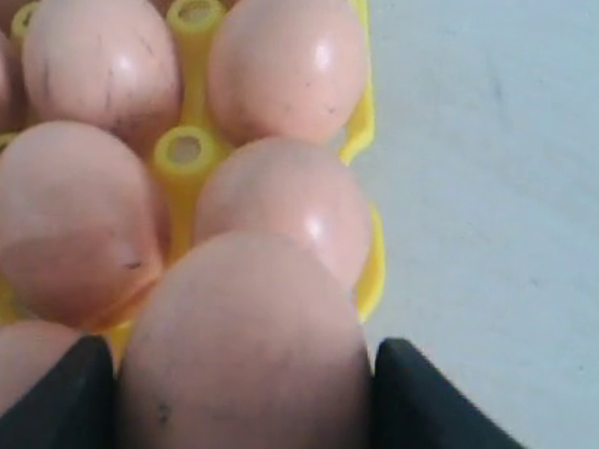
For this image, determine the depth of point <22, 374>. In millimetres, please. Its depth is about 135 mm.
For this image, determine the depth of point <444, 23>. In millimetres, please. Its depth is about 266 mm.
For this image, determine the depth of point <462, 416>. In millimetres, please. Its depth is about 94 mm.
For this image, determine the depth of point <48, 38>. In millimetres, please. Its depth is about 173 mm.
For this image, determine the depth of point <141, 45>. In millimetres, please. Its depth is about 178 mm.
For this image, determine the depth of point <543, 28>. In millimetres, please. Its depth is about 263 mm.
